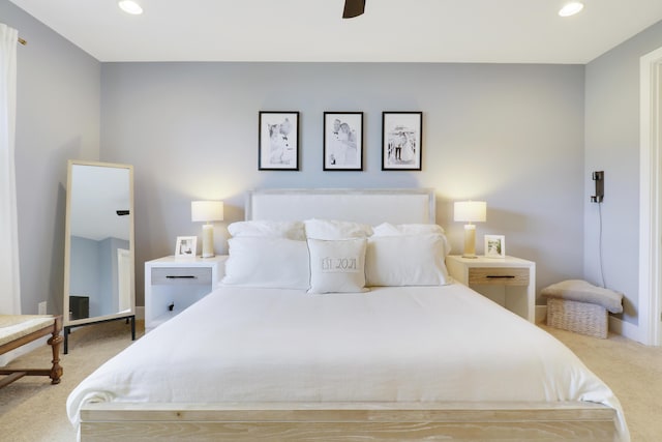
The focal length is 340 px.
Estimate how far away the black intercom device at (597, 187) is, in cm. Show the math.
Edges: (599, 170), (597, 203)
True size: about 31.2 cm
Size in the image = sqrt((599 - 597)^2 + (203 - 170)^2) = 33 px
Distance = focal length * true size / size in the image = 340 * 31.2 / 33 = 321.5 cm
